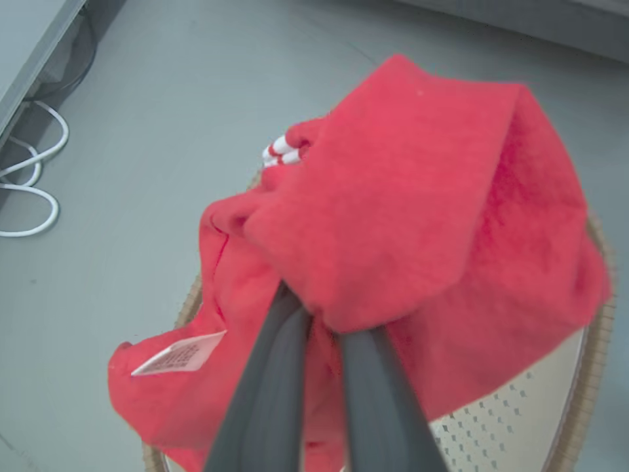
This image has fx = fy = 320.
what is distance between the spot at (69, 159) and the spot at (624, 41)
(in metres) About 0.678 metres apart.
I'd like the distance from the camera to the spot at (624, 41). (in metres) The camera is 0.264 metres from the spot at (624, 41).
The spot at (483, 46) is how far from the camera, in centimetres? About 36.5 centimetres.
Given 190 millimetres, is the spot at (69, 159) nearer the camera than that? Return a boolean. false
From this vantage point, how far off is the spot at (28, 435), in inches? 15.6 inches or so.
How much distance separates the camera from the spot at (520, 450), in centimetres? 18.7 centimetres or so.
